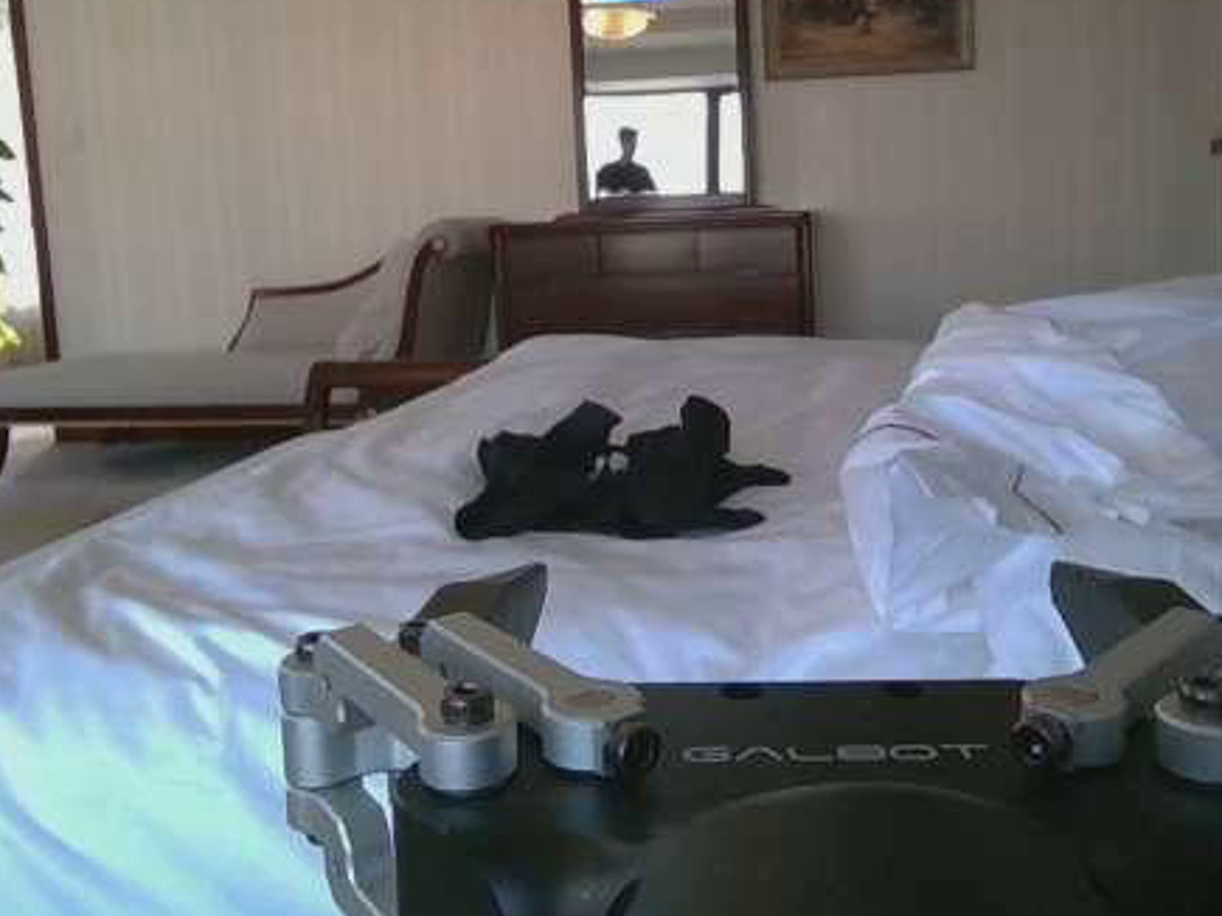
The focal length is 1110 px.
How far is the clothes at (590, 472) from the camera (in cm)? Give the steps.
Actual span ≈ 28.3 cm
Edges: (484, 478), (759, 463)
Span in the image = √((759 - 484)² + (478 - 463)²) = 275 px
Distance = focal length · actual span / span in the image = 1110 · 28.3 / 275 = 114.2 cm
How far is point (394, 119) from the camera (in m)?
4.334
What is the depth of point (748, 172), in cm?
418.6
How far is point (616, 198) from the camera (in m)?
4.249
